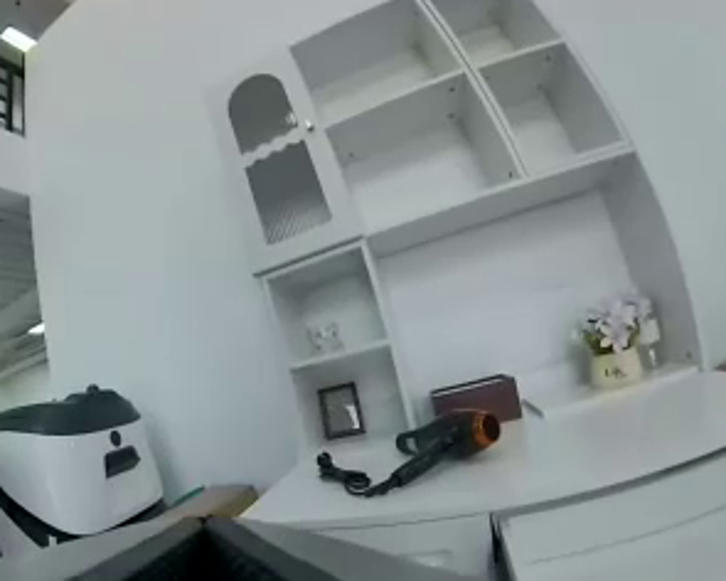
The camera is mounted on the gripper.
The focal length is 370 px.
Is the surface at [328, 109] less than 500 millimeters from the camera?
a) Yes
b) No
b
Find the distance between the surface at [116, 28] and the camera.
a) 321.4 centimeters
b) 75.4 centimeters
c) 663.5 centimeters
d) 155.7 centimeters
d
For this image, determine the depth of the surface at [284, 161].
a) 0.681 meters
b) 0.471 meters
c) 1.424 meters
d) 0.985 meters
d
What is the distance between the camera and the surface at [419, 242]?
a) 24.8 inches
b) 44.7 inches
b
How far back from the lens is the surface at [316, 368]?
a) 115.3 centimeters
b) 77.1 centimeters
a
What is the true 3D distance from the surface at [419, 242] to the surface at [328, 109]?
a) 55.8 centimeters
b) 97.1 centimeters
a
